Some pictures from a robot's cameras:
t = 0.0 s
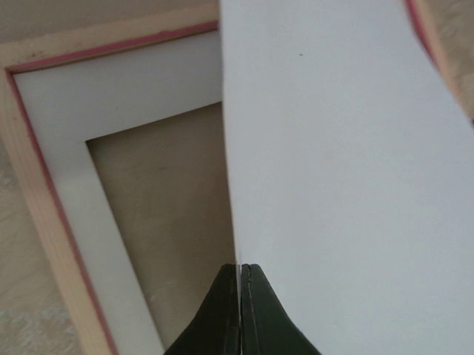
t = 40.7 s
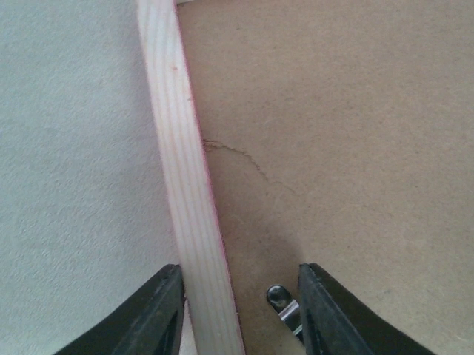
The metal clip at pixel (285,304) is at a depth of 10cm.
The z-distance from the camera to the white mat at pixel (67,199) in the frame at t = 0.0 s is 19cm.
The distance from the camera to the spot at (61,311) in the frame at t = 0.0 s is 18cm.
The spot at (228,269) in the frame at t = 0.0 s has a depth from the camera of 9cm.
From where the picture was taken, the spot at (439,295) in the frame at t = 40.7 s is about 11cm away.
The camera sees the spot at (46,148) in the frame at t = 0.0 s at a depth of 19cm.
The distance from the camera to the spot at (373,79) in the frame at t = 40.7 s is 12cm.
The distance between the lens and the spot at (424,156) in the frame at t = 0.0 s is 25cm.
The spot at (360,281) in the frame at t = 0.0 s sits 23cm from the camera.
